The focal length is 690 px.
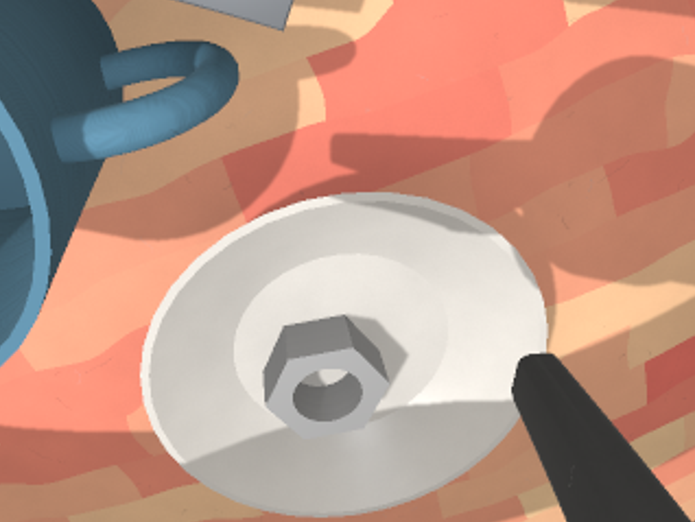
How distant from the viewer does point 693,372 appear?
1.004 ft

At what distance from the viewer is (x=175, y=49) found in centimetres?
16.7

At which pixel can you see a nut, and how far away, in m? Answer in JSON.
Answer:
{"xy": [333, 398], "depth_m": 0.257}

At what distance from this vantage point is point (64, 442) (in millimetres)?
267

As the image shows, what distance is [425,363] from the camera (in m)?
0.267

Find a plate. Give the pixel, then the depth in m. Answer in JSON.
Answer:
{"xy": [398, 295], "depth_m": 0.249}

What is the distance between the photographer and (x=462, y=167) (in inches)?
9.16
